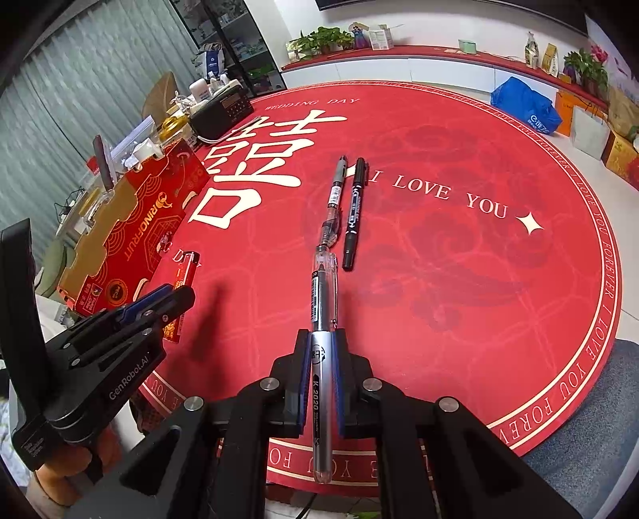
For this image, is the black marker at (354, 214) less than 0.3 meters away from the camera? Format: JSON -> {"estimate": true}
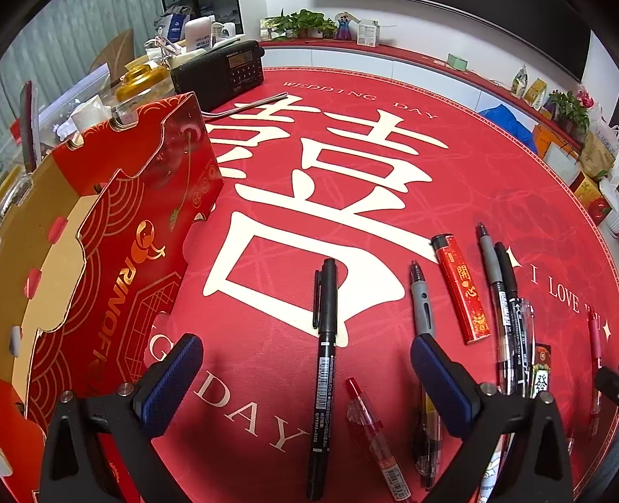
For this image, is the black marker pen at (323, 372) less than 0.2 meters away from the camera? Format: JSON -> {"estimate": true}
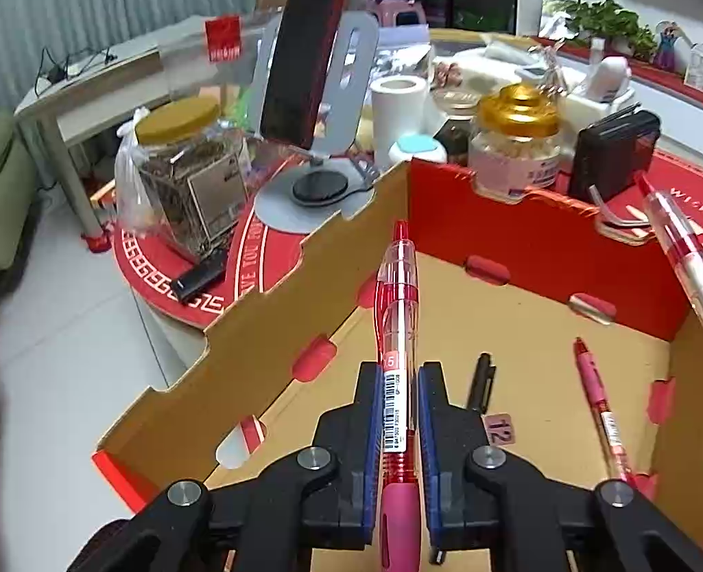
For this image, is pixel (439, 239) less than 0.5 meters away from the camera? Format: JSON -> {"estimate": true}
